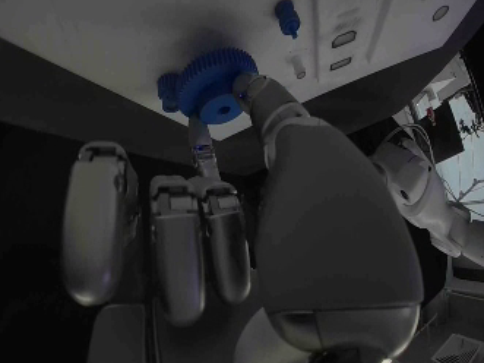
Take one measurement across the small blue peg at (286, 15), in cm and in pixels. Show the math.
Physical span ≈ 2.3 cm
Opposite edges: (280, 0), (295, 36)
Span in pixels = √((295 − 280)² + (36 − 0)²) = 39 px
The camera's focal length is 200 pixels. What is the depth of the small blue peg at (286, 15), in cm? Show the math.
Depth = focal length × physical span ÷ span in pixels = 200 × 2.3 ÷ 39 = 11.8 cm
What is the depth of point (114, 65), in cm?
11.0
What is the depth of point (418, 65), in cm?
25.6
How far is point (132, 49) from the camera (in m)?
0.106
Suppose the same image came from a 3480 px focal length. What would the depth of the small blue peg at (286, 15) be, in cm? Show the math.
Depth = focal length × physical span ÷ span in pixels = 3480 × 2.3 ÷ 39 = 205.2 cm
